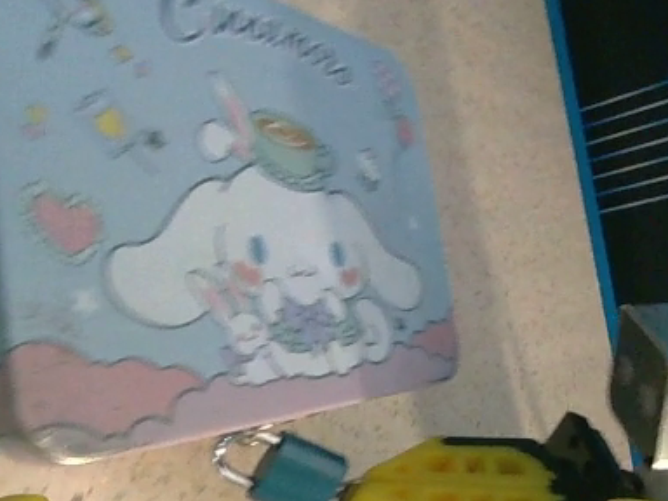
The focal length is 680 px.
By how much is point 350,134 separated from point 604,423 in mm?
457

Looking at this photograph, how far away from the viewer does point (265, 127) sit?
200 mm

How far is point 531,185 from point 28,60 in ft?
1.558

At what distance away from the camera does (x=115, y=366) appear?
0.145 metres

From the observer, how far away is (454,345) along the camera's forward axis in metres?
0.260

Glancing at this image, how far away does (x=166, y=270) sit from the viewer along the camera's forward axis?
16.1cm

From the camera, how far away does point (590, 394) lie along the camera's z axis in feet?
1.870

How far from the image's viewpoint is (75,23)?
156mm

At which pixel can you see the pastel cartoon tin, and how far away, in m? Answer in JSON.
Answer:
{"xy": [157, 199], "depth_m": 0.164}

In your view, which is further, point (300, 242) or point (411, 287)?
point (411, 287)

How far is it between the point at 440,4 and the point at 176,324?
0.404 m

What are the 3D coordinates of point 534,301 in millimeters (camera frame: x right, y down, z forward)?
(153, 39, 518)

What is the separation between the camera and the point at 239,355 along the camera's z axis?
0.569 ft

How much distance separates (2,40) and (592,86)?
2.282ft

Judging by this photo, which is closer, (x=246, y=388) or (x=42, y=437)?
(x=42, y=437)

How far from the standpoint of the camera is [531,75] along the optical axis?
614 mm

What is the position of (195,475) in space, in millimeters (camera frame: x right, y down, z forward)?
(-51, 83, 245)

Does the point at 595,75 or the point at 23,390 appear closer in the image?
the point at 23,390
